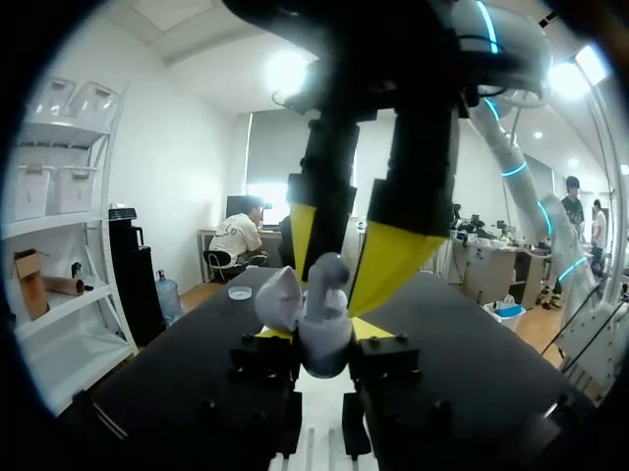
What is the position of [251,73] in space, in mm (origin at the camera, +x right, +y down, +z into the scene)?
(-810, -1863, 1637)

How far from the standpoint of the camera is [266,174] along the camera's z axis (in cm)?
272.4

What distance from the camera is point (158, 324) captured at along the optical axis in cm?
114.3

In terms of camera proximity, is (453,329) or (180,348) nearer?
(180,348)

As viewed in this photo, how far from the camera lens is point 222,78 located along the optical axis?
162.1 centimetres

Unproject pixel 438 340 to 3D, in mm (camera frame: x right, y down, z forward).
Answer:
(202, 176, 291)

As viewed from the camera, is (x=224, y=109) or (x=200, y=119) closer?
(x=200, y=119)

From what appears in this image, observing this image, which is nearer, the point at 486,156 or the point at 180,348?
the point at 180,348

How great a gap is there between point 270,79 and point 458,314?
105.40 inches

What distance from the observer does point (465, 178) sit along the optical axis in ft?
8.13

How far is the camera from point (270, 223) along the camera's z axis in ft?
8.71

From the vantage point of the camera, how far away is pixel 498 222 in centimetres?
198.6

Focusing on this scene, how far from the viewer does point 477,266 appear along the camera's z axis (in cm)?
153.5

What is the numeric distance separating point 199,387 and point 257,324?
0.18 meters

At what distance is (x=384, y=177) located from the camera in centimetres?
264.6

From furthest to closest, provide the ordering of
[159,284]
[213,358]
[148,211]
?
[148,211]
[159,284]
[213,358]

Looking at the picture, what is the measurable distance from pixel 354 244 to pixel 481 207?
6.955ft

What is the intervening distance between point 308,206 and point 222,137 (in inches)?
122.22

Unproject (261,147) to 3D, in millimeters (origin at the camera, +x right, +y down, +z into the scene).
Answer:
(-892, -1333, 2682)

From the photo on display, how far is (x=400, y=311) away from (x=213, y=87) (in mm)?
2854

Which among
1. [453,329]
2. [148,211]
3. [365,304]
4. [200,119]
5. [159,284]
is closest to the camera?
[365,304]

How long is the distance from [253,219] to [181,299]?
119.4cm

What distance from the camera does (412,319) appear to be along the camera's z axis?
37.5 centimetres
